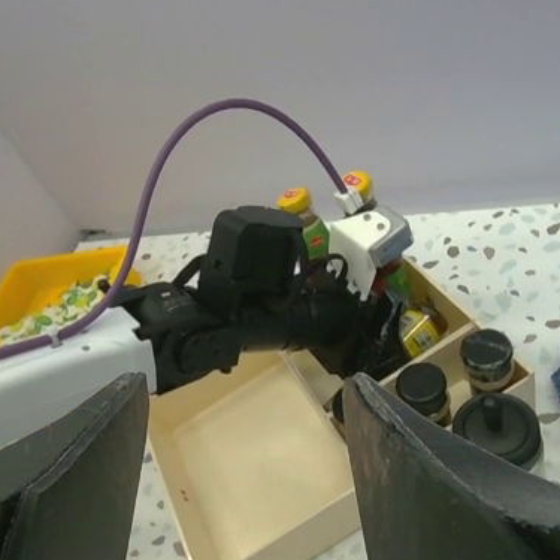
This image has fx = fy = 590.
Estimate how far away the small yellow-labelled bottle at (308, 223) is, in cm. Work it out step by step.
Physical size ≈ 6.2 cm
Edges: (288, 189), (326, 252)
Size in the image = √((326 - 288)² + (252 - 189)²) = 74 px
Distance from the camera = focal length · physical size / size in the image = 590 · 6.2 / 74 = 49.4 cm
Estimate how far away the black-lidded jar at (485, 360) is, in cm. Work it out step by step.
Physical size ≈ 3.8 cm
Edges: (464, 362), (513, 358)
Size in the image = √((513 - 464)² + (362 - 358)²) = 49 px
Distance from the camera = focal length · physical size / size in the image = 590 · 3.8 / 49 = 45.8 cm
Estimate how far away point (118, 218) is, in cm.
102.8
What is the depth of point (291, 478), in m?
0.600
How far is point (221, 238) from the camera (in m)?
0.432
